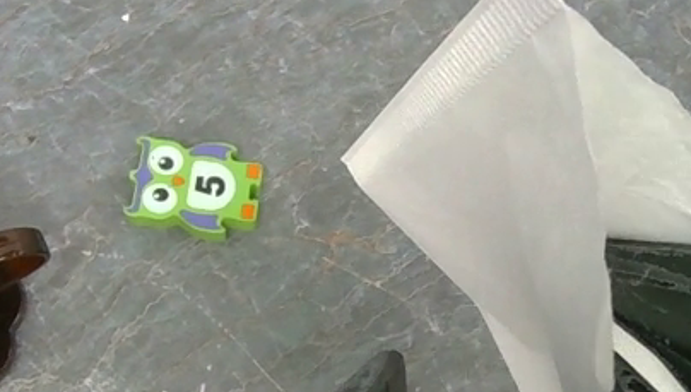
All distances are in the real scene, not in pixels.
measured distance point x=442, y=320 to point x=177, y=187 ... 6.7 inches
range to point x=666, y=336 ... 5.4 inches
measured depth of point x=199, y=192 ... 17.5 inches
point x=2, y=113 depth from viewpoint ... 18.4 inches
camera depth of point x=177, y=187 ... 17.5 inches
